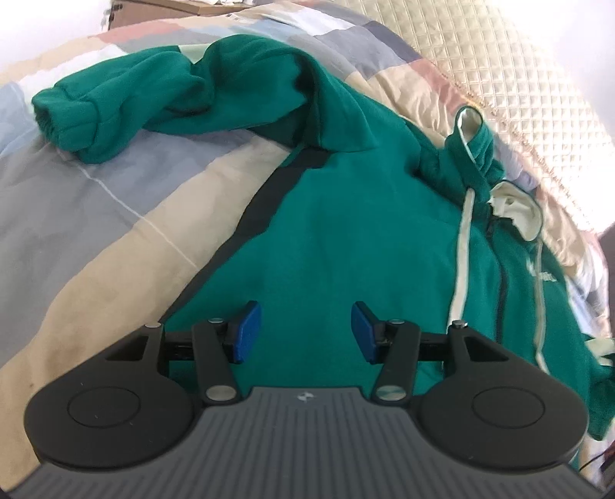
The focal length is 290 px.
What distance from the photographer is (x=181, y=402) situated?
5.4 centimetres

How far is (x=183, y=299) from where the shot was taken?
0.15 meters

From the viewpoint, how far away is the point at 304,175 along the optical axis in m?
0.24

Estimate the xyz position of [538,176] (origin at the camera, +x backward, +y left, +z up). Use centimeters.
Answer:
(-84.5, -88.0, 26.1)

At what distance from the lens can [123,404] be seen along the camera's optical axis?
4.9cm

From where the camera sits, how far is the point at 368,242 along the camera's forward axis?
253mm

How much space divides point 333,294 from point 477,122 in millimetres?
400

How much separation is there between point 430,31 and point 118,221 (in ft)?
3.38

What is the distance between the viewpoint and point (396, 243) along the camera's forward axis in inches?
10.61

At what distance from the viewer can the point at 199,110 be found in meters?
0.26

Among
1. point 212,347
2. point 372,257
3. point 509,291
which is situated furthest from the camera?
point 509,291

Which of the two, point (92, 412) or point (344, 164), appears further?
point (344, 164)

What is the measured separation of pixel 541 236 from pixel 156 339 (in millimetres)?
553

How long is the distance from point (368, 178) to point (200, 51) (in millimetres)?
251

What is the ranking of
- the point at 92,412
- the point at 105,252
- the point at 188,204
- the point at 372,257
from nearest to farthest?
the point at 92,412
the point at 105,252
the point at 188,204
the point at 372,257

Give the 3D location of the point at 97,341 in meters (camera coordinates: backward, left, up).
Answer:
(-0.120, 0.114, -0.052)

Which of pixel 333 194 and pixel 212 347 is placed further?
pixel 333 194

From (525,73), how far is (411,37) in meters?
0.43

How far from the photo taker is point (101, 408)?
4.6cm

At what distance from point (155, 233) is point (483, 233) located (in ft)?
1.44

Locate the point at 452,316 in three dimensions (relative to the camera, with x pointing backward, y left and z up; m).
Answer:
(-0.242, -0.132, -0.067)

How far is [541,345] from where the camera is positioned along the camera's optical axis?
0.26m
